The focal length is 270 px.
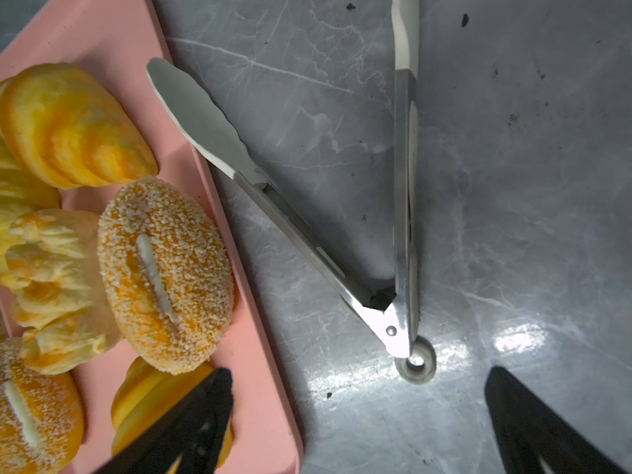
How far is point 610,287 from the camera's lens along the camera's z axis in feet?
0.36

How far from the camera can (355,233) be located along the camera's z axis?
16.3cm

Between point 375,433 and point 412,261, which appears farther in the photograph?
point 375,433

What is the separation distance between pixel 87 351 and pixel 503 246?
0.29 m

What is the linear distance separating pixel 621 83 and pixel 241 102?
0.21 m

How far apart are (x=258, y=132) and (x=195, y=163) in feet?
0.18

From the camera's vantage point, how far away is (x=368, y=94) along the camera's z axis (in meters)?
0.15

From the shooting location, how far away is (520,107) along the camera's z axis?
0.12m

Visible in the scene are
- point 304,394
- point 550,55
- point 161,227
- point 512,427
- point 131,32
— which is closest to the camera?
point 512,427

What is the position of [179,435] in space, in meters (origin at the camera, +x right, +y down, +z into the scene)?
(-0.038, 0.052, 0.084)

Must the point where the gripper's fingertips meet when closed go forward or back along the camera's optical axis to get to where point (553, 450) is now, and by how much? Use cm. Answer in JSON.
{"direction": "back", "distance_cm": 4.1}

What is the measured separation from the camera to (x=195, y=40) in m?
0.20

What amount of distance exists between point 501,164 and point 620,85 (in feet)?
0.19

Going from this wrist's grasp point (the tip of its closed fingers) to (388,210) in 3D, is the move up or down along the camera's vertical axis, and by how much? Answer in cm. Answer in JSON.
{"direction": "up", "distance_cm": 6.2}

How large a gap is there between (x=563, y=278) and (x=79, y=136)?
0.973ft

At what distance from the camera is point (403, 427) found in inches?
6.36

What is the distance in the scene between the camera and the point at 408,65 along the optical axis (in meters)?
0.12

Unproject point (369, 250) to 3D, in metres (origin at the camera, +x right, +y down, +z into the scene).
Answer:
(0.034, 0.007, 0.160)

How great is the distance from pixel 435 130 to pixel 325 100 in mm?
69

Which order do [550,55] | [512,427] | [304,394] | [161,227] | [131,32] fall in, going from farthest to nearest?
[131,32]
[304,394]
[161,227]
[550,55]
[512,427]

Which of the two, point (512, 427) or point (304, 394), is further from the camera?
point (304, 394)

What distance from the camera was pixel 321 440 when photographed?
18.7cm

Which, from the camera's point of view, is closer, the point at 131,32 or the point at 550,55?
the point at 550,55

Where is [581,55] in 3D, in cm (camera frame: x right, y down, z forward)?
(12.6, -8.1, 10.6)

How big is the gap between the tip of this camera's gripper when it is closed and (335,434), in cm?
11.6

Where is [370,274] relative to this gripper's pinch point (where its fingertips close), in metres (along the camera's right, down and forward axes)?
(0.021, -0.026, 0.067)

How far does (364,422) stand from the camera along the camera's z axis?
173mm
